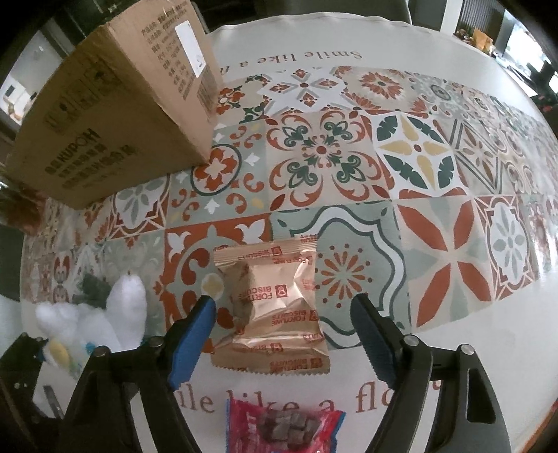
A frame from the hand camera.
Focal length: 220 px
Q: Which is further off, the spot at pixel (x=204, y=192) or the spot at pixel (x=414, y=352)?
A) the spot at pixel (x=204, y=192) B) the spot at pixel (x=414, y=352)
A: A
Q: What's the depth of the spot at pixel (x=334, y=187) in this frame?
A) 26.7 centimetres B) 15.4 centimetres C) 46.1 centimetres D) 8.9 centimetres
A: B
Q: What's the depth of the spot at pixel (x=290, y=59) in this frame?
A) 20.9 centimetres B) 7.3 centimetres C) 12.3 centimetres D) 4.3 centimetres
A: A
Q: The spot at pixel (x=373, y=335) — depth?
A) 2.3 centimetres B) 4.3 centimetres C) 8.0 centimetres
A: C
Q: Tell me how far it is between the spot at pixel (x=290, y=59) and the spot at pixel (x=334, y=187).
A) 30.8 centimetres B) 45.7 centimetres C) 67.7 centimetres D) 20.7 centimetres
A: D
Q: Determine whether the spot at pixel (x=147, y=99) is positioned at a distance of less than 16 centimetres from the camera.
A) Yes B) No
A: A
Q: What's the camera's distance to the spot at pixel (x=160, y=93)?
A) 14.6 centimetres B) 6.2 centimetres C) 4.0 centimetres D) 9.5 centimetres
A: D
